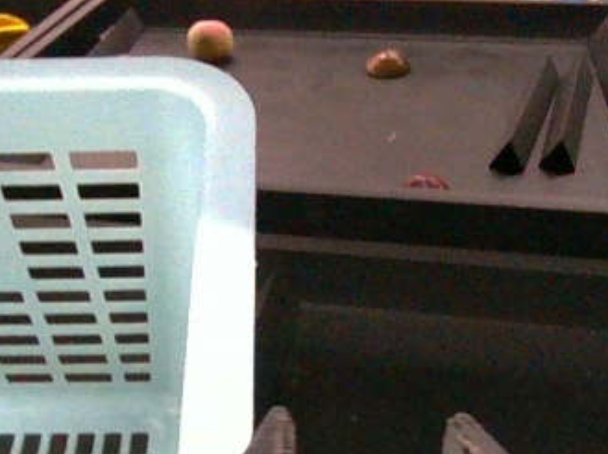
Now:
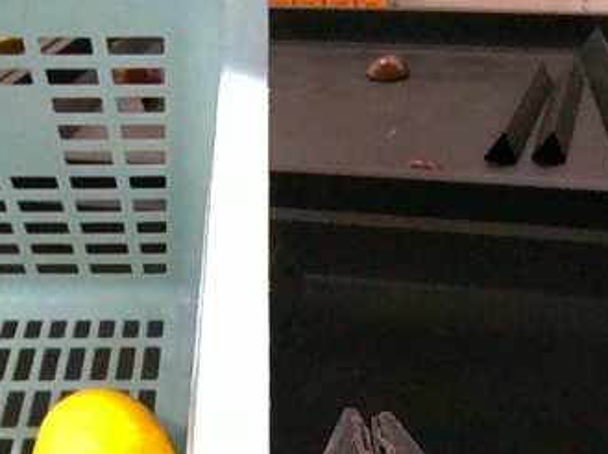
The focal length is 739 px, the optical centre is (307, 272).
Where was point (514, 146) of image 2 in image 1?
[521, 155]
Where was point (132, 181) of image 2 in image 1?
[107, 295]
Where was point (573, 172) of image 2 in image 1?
[583, 185]
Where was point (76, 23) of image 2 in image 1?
[33, 137]
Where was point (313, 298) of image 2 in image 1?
[312, 332]
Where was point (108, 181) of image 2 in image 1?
[80, 295]
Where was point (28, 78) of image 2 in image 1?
out of view
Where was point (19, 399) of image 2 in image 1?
out of view
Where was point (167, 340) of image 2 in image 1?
out of view
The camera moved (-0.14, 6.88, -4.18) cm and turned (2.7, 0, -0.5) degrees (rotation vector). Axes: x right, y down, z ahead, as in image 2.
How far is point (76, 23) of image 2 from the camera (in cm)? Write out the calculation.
In image 1: (33, 137)
Lens distortion: small
Corrected for the turn = (33, 137) rotated by (-2.7, 0, 0.5) degrees = (36, 170)
Shift in y = 170 - 23 = 147 px
Pixels from centre = 170 - 272 = -102 px
Depth = (focal length * move down - pixels from centre * move ahead) / shift = (739 * 6.88 - (-102) * (-4.18)) / 147 = (5084.32 - 426.36) / 147 = 4657.96 / 147 = 31.7 cm
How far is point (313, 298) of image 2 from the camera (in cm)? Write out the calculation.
In image 1: (312, 332)
Lens distortion: small
Corrected for the turn = (312, 332) rotated by (-2.7, 0, 0.5) degrees = (311, 367)
Shift in y = 367 - 298 = 69 px
Pixels from centre = 367 - 272 = 95 px
Depth = (focal length * move down - pixels from centre * move ahead) / shift = (739 * 6.88 - 95 * (-4.18)) / 69 = (5084.32 - (-397.1)) / 69 = 5481.42 / 69 = 79.4 cm
